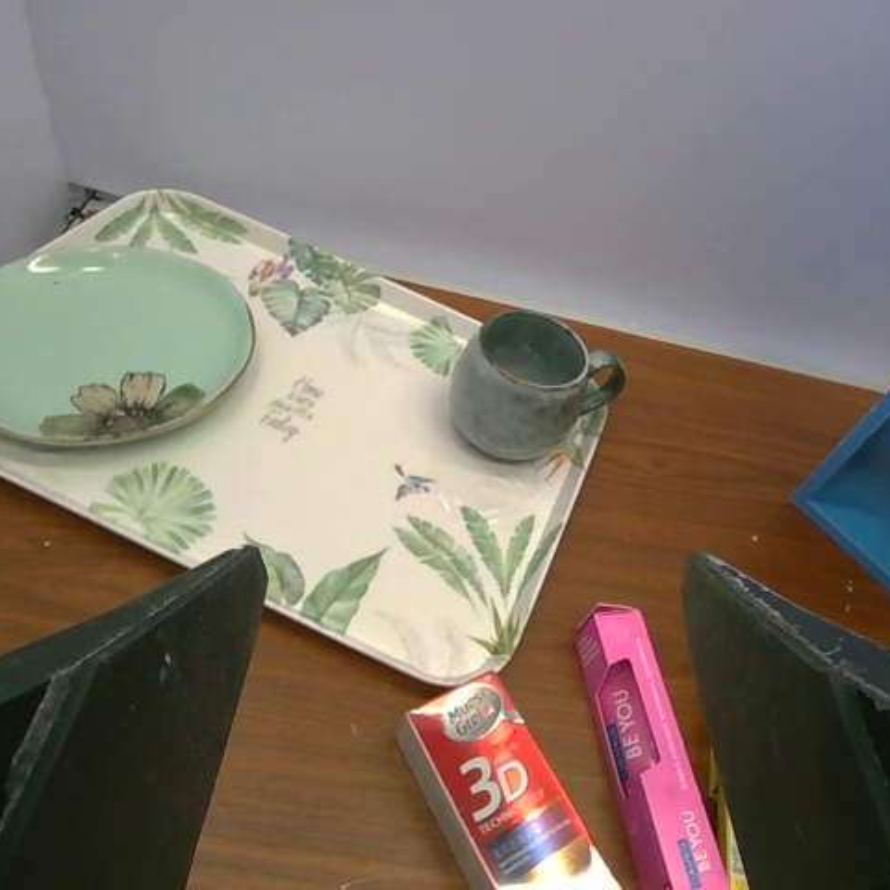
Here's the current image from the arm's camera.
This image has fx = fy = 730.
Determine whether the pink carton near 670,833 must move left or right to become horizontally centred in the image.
left
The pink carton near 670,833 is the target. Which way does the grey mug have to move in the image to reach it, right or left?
right
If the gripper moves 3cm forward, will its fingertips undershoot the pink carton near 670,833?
No.
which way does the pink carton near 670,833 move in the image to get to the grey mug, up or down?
up
